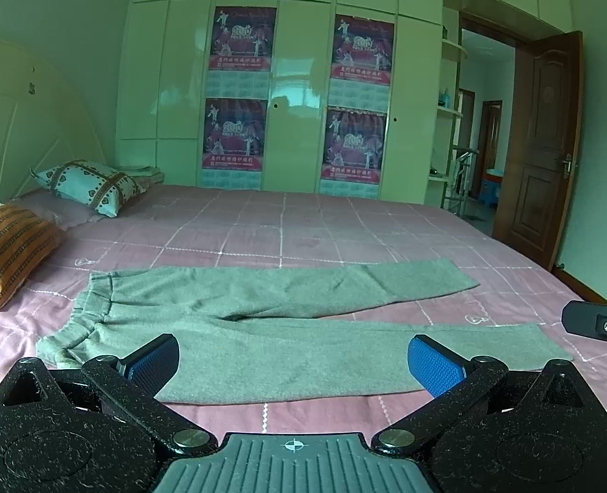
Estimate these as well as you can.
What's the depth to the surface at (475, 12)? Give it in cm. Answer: 210 cm.
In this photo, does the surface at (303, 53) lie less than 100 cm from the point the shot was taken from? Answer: Nope.
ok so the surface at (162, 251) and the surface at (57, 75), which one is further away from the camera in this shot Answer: The surface at (57, 75).
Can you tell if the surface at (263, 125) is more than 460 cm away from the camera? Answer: Nope.
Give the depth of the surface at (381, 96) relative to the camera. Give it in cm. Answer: 204 cm.
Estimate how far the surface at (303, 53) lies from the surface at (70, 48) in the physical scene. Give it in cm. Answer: 133 cm.
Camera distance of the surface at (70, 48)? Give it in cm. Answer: 119 cm.
